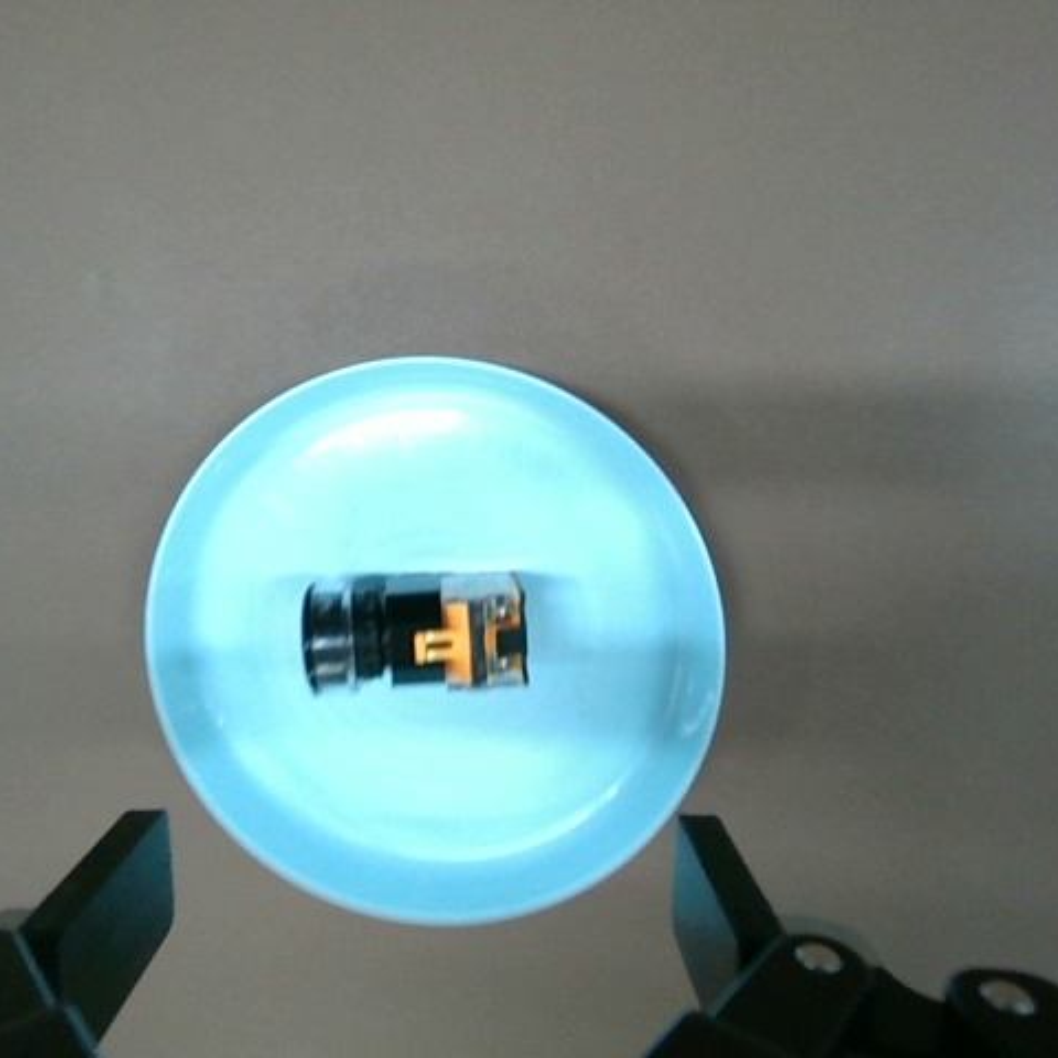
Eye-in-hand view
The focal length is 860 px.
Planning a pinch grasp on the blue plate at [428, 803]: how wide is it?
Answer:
approx. 18.4 cm
